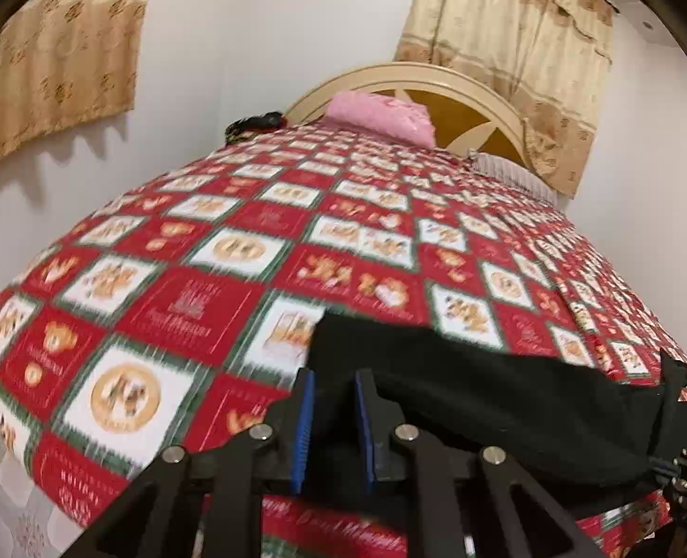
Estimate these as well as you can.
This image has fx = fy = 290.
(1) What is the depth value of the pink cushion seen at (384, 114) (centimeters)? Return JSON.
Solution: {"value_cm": 123.4}
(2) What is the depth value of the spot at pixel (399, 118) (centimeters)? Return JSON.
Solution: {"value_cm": 124.1}
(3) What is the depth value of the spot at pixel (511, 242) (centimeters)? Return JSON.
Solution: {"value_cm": 51.3}
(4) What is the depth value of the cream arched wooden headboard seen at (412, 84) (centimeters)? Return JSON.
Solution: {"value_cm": 140.1}
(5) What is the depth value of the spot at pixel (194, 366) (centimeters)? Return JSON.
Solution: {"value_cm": 16.8}
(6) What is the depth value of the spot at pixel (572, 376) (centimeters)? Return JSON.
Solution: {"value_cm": 21.0}
